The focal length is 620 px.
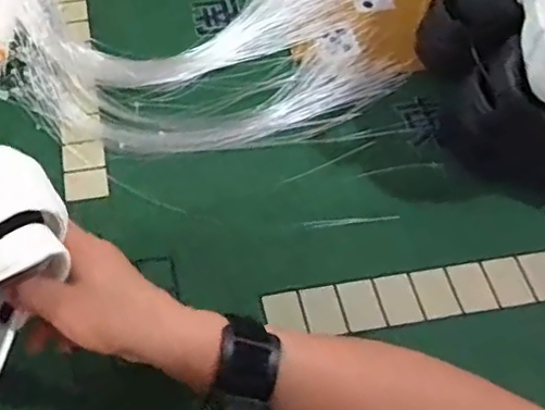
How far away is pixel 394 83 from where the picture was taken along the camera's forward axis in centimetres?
63.9

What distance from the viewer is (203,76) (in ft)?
1.96

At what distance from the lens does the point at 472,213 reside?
0.59 m

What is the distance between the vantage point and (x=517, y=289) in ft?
1.82

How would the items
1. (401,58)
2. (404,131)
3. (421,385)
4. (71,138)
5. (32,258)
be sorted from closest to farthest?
1. (32,258)
2. (421,385)
3. (71,138)
4. (404,131)
5. (401,58)

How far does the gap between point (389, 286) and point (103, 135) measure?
28.2cm

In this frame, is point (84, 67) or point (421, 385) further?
point (84, 67)

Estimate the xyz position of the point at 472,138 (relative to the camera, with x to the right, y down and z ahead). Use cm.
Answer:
(17.1, -6.1, 57.8)

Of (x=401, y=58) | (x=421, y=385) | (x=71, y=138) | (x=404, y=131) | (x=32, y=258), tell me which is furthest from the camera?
(x=401, y=58)

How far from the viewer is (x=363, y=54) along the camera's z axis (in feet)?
2.15

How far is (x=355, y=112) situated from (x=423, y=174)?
8.8 centimetres

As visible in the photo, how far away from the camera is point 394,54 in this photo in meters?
0.69

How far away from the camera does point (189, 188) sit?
548 mm

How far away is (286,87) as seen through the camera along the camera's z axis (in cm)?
61.9

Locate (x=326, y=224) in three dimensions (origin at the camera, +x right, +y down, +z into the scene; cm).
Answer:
(4.4, 1.5, 56.1)

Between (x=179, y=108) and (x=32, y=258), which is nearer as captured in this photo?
(x=32, y=258)

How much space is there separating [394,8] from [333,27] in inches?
3.18

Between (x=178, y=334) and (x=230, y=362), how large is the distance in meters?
0.04

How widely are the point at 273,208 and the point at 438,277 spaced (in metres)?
0.14

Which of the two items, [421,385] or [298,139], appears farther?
[298,139]

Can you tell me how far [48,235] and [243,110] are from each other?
27.4 cm

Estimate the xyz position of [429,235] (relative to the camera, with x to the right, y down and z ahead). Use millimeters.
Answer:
(134, 24, 585)

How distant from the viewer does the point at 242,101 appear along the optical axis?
59.7 cm
